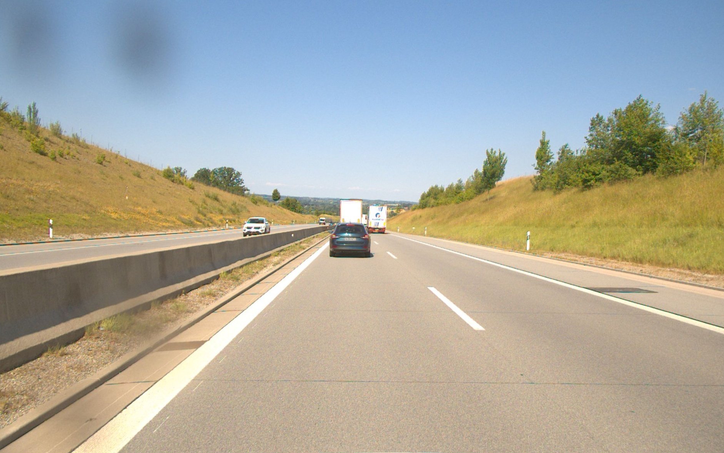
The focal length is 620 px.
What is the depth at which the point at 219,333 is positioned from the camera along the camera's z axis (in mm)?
8474

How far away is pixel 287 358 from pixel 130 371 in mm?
1636

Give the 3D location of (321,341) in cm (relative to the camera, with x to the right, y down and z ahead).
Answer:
(-52, 140, 798)

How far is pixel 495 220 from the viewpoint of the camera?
5872 cm

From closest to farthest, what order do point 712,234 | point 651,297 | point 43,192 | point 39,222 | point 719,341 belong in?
point 719,341
point 651,297
point 712,234
point 39,222
point 43,192

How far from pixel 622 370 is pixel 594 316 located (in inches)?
160

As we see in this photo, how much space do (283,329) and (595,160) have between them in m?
46.8

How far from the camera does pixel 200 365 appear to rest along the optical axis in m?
6.64

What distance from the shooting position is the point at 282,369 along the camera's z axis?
656 centimetres

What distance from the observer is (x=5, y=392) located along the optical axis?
17.2 ft

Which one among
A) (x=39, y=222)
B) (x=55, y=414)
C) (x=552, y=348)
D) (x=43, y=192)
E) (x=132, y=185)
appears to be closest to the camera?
(x=55, y=414)

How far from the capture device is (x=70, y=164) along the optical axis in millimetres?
67113

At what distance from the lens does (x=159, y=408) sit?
5.12 m

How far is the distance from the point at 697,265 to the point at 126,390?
19.0 metres

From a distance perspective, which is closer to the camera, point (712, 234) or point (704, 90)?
point (712, 234)

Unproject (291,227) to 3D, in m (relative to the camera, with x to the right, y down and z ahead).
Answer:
(-4.03, 0.06, 35.76)

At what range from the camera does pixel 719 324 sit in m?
9.77

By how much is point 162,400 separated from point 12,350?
1.86 m

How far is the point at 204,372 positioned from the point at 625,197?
3520 centimetres

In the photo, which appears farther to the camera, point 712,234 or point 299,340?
point 712,234

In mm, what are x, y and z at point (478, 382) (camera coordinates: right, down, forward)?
(1122, 1431, 6018)

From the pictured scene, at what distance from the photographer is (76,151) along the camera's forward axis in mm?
78049

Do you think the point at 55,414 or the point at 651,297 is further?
the point at 651,297
